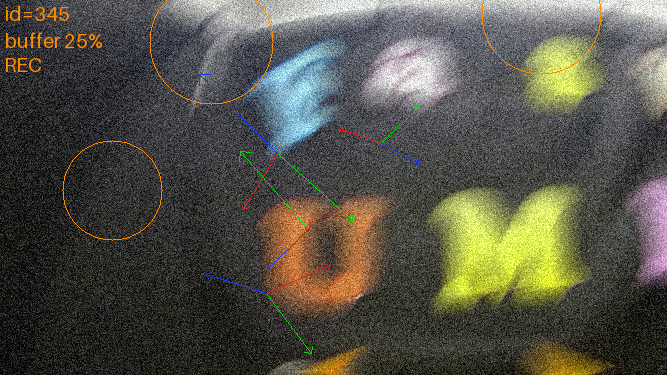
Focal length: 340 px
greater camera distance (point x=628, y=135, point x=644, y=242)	Point x=628, y=135.
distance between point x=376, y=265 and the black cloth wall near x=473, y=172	34 cm.
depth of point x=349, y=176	82 cm.
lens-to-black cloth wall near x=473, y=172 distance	74 cm.
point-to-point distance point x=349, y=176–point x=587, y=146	62 cm.
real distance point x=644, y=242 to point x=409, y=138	67 cm.
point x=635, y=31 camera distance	65 cm.
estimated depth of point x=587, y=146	66 cm.
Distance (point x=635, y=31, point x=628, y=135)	50 cm.
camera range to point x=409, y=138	81 cm.
